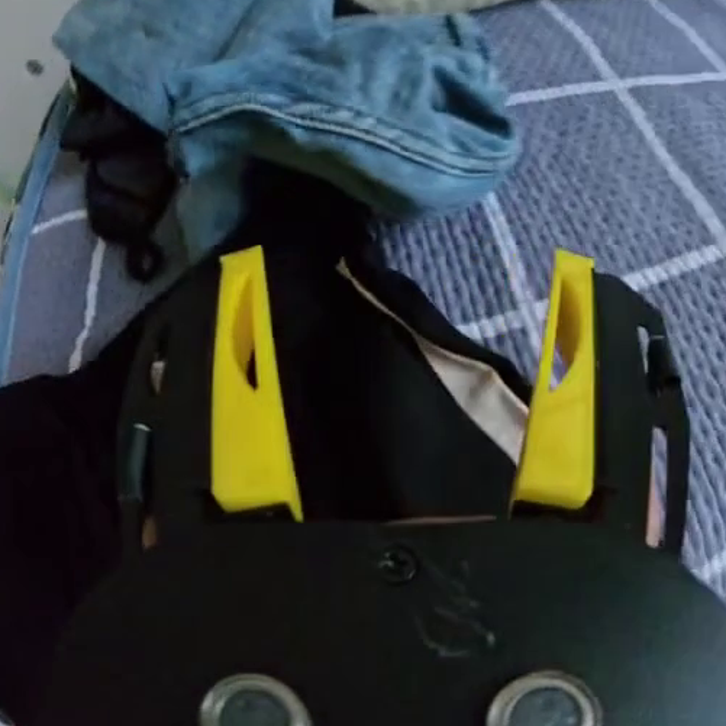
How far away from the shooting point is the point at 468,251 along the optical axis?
0.23 metres

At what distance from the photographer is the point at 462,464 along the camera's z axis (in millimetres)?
180

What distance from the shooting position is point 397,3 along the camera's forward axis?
253 mm

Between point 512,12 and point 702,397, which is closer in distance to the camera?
point 702,397

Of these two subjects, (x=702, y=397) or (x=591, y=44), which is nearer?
(x=702, y=397)

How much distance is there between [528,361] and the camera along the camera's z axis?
0.20 meters

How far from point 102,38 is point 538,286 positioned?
390 millimetres

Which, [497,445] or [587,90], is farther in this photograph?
[587,90]

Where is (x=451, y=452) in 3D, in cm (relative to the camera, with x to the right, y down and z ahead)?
(3.9, 4.2, 18.2)

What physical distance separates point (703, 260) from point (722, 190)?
2.74 inches

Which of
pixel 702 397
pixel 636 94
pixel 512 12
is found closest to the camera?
pixel 702 397

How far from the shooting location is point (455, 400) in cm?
19.1

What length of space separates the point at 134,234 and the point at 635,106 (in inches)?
16.14

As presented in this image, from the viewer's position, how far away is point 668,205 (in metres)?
0.20

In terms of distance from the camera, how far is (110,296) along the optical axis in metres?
0.27

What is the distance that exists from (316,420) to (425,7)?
34.8 centimetres

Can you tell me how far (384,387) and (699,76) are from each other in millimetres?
389

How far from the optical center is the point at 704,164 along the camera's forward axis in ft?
0.66

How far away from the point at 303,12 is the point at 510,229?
0.678 feet

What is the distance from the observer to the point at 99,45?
22.9 centimetres

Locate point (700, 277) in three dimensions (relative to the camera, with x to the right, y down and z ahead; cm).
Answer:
(20.6, -4.0, 18.9)

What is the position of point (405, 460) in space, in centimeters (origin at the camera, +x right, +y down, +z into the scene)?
(1.8, 4.4, 18.2)

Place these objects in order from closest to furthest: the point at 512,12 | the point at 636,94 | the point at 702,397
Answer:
the point at 702,397, the point at 636,94, the point at 512,12
